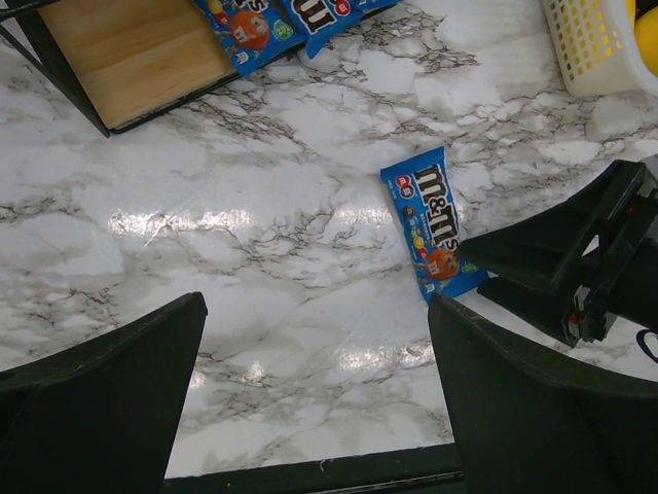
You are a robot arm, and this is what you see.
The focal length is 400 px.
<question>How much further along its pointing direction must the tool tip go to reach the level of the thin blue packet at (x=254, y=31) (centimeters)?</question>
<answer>26.5 cm.</answer>
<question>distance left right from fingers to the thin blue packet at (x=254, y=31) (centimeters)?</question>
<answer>5.6 cm left.</answer>
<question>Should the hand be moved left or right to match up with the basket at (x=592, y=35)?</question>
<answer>Right.</answer>
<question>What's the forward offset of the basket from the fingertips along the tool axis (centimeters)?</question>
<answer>30.4 cm.</answer>
